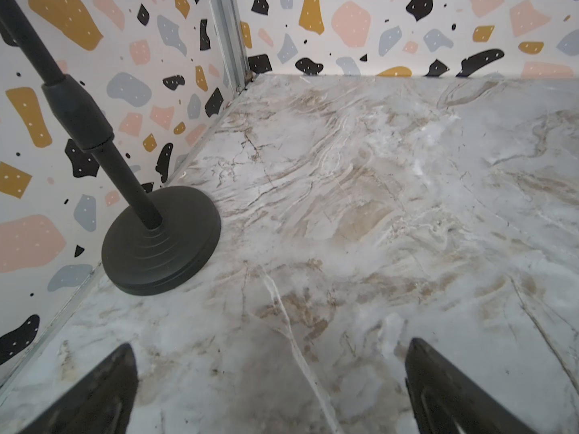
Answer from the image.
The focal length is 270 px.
the black stand at pixel 162,238 side relative to gripper (left/right):
left
the black stand at pixel 162,238 forward distance from tips along the gripper's pointing direction (cm):
14.3
